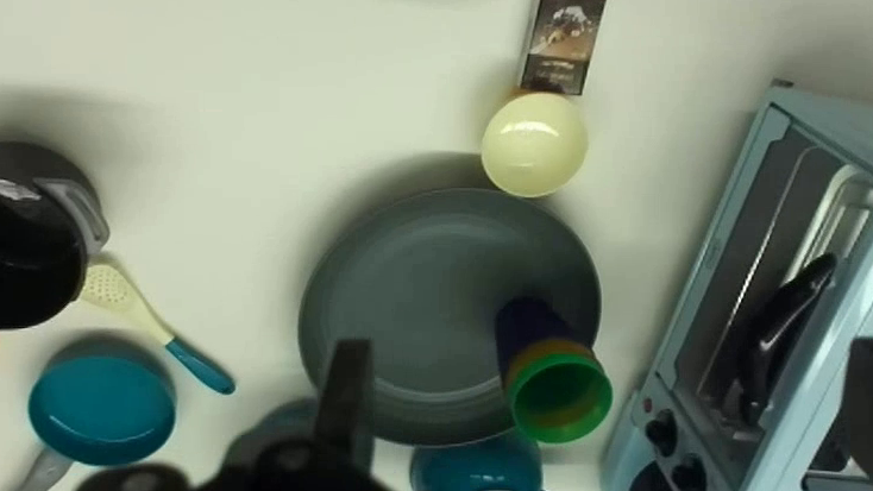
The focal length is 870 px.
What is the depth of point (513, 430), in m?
0.798
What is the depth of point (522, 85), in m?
0.649
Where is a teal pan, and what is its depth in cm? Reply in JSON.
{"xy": [102, 407], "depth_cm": 72.3}
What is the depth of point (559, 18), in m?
0.624
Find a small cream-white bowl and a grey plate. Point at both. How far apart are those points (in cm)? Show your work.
Small cream-white bowl: pixel (534, 145), depth ≈ 65.7 cm
Grey plate: pixel (420, 302), depth ≈ 73.0 cm
Difference across the image ≈ 15.0 cm
Depth difference = 73.0 - 65.7 = 7.3 cm
Distance = sqrt(difference across the image^2 + depth difference^2) = sqrt(15.0^2 + 7.3^2) = 16.7 cm
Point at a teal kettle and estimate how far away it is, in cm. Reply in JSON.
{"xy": [485, 467], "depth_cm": 76.2}
